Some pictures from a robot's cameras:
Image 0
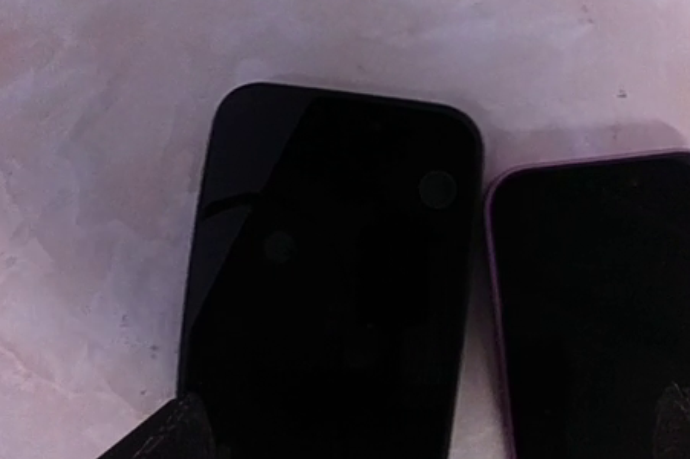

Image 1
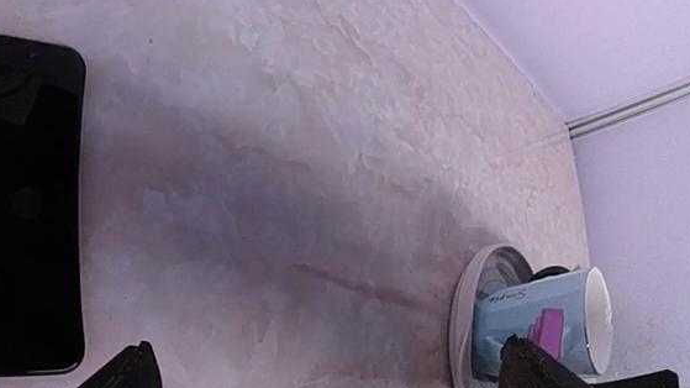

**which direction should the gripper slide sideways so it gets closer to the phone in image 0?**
Right

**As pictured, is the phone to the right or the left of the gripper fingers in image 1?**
Left

